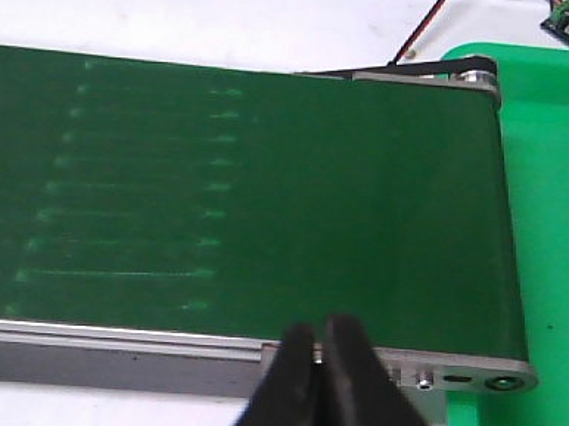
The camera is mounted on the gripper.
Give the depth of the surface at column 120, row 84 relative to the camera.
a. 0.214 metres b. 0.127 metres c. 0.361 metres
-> c
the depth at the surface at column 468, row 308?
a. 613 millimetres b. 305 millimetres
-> b
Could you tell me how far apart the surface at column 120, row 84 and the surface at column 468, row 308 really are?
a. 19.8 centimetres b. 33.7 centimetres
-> a
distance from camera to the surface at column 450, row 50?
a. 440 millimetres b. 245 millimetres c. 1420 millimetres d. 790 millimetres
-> a
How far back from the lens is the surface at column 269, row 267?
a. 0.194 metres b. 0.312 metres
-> b
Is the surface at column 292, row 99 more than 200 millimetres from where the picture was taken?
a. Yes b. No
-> a
